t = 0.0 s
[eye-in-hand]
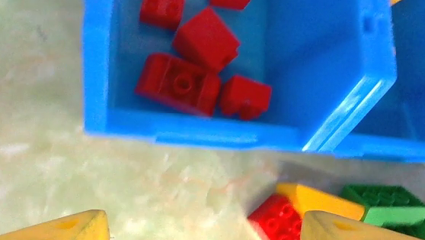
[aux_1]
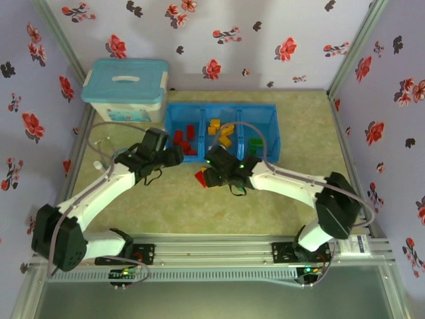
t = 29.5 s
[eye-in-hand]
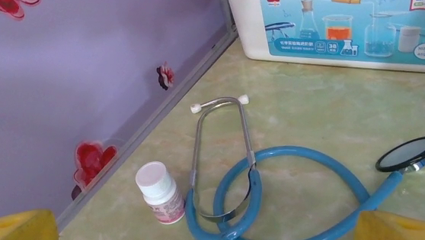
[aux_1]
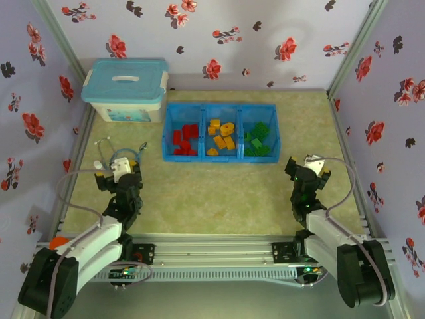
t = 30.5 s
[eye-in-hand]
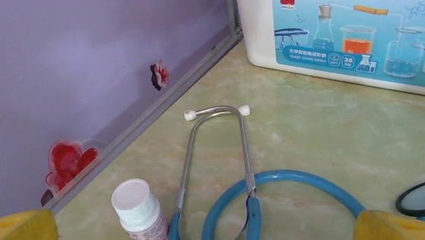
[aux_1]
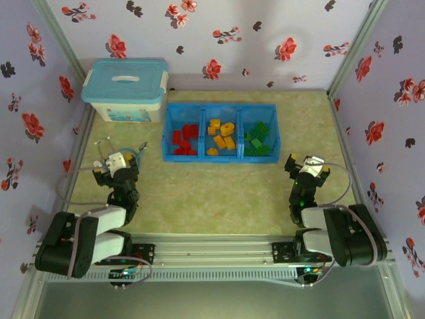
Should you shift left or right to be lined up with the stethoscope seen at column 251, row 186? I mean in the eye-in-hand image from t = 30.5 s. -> right
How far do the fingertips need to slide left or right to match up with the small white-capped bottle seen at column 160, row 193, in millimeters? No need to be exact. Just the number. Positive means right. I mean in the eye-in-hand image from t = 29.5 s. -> -34
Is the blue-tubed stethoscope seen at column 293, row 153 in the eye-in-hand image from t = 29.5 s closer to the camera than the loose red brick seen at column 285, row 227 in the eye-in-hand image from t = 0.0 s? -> nope
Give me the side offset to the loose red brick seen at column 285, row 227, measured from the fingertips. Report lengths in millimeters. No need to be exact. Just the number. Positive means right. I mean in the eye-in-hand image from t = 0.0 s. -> 62
